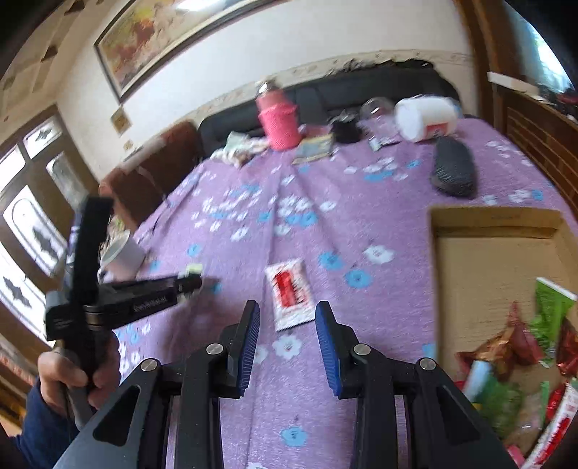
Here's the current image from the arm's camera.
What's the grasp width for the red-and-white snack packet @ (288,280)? approx. 3.6 cm
